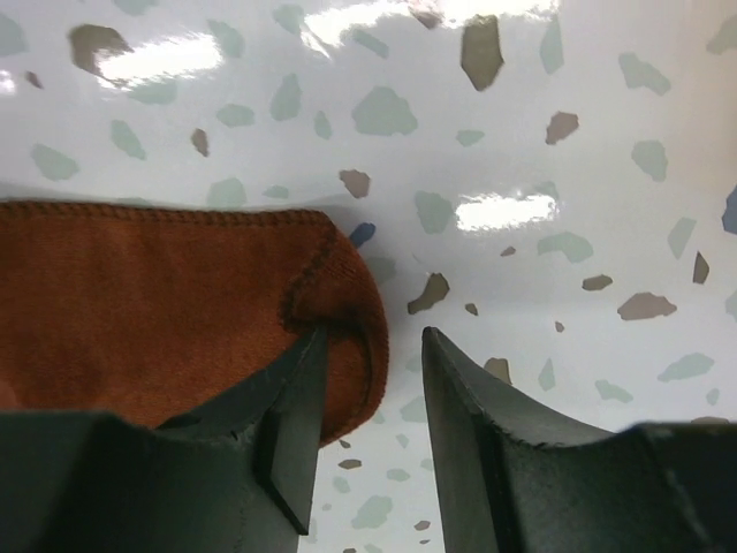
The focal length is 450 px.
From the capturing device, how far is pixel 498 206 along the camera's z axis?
0.501ft

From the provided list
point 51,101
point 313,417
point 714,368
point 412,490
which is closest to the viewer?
point 313,417

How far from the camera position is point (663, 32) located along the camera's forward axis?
0.423ft

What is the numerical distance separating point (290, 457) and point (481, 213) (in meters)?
0.102

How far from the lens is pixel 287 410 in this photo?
0.084 metres

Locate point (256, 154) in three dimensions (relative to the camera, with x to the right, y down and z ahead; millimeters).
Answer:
(-40, -42, 147)

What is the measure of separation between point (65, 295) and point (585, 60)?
19.3 cm

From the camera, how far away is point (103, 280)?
16.3cm

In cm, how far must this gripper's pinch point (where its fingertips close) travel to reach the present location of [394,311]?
2.4

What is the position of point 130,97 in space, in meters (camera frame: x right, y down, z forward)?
(-0.078, -0.058, 0.141)

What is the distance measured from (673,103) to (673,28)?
0.021 m

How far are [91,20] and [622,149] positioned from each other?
0.166 m

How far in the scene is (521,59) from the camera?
13.3 cm

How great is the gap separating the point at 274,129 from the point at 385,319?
0.249 feet

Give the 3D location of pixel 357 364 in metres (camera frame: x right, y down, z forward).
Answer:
(-0.008, 0.031, 0.172)

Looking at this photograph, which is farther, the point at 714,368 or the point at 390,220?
the point at 714,368

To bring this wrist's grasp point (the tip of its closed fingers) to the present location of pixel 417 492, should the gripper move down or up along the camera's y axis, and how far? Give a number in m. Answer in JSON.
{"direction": "down", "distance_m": 0.081}

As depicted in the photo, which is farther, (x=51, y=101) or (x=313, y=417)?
(x=51, y=101)

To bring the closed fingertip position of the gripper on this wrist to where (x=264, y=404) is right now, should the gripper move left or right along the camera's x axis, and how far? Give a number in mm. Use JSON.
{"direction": "left", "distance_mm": 19}

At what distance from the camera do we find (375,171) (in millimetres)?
149

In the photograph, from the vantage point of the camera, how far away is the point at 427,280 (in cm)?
16.5

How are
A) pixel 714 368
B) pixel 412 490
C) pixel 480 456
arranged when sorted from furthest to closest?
pixel 412 490 > pixel 714 368 > pixel 480 456

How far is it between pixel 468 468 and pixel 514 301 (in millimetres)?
101

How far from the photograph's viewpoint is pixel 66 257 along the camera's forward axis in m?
0.159

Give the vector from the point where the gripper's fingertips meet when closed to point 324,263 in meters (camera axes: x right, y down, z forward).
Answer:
(-0.017, -0.025, 0.006)

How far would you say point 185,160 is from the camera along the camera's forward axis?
0.488ft

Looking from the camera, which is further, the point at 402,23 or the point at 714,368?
the point at 714,368
